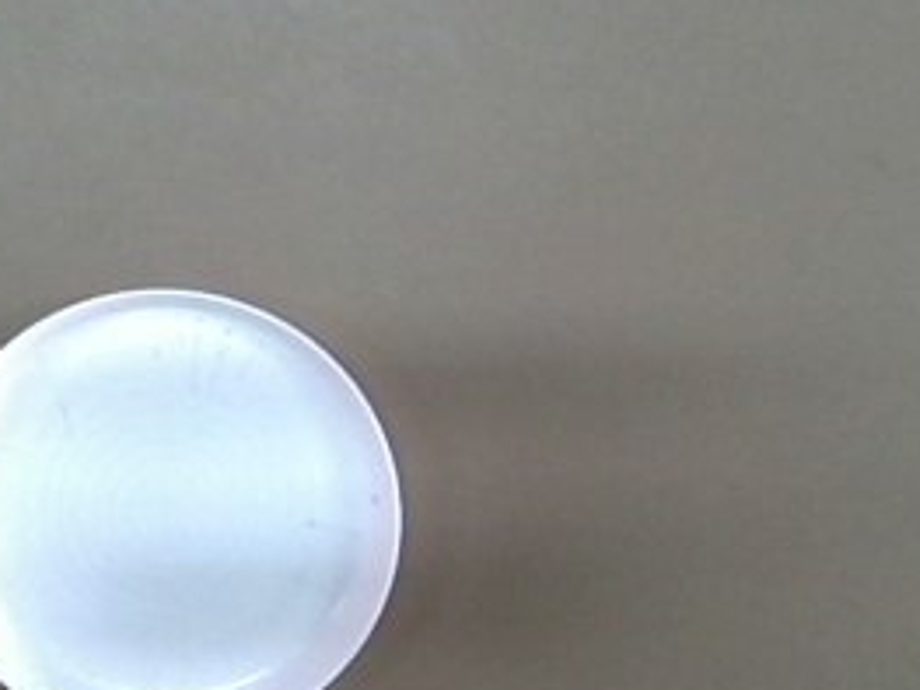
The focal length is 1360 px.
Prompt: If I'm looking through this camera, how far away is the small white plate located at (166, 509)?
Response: That's 54.3 centimetres.

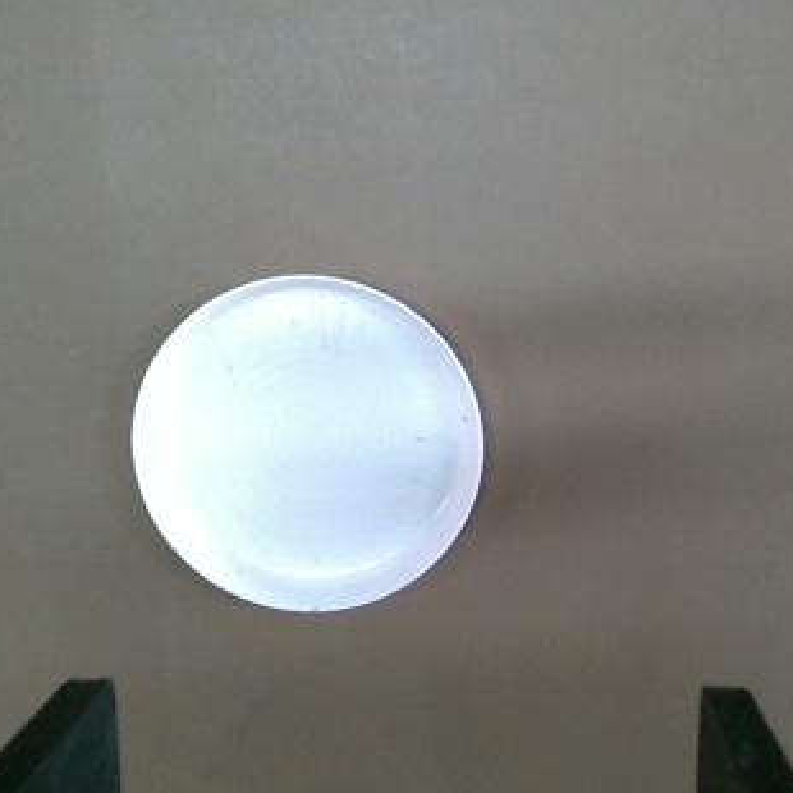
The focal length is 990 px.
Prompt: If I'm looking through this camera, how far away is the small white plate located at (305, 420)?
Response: That's 53.5 centimetres.

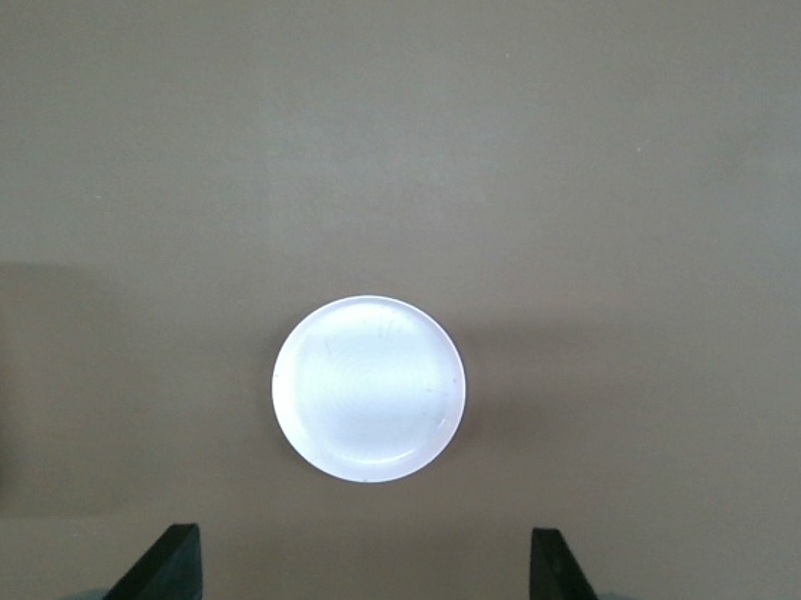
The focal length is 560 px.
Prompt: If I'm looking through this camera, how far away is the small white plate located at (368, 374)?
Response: That's 55.2 centimetres.

